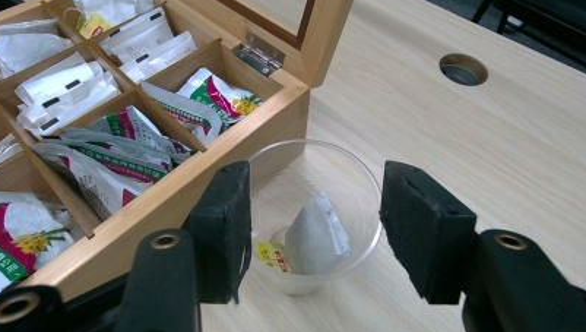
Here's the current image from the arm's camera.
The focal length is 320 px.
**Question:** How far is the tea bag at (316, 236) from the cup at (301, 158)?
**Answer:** around 4.6 centimeters

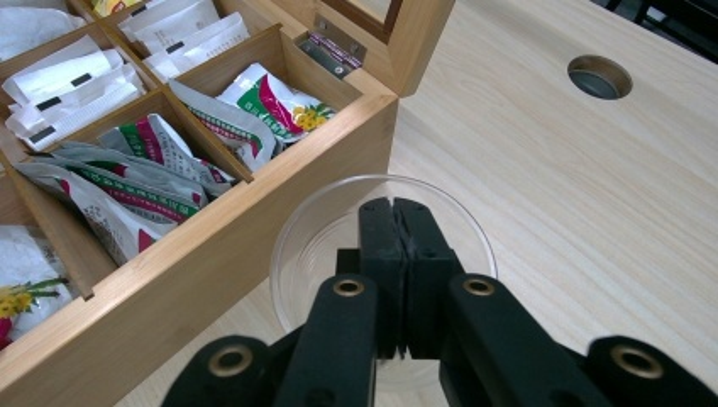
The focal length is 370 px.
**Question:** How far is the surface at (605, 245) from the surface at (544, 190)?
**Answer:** around 4.8 centimeters

